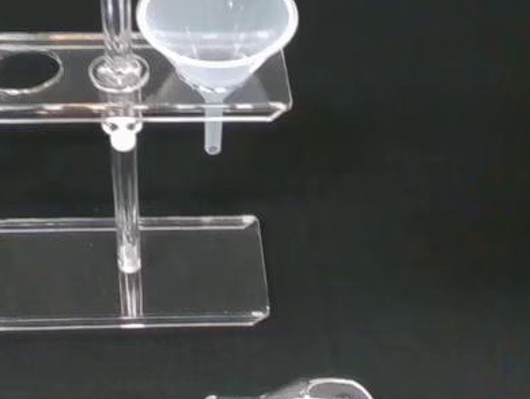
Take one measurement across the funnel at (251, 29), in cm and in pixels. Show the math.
Physical size ~ 7.8 cm
Endpoints: (176, 72), (295, 6)
Size in the image = sqrt((295 - 176)**2 + (72 - 6)**2) = 136 px
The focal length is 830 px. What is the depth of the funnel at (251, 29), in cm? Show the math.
Distance from the camera = focal length * physical size / size in the image = 830 * 7.8 / 136 = 47.6 cm
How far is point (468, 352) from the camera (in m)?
0.563
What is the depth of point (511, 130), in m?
0.740
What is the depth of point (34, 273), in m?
0.608
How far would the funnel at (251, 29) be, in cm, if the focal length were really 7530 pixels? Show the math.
Distance from the camera = focal length * physical size / size in the image = 7530 * 7.8 / 136 = 431.9 cm
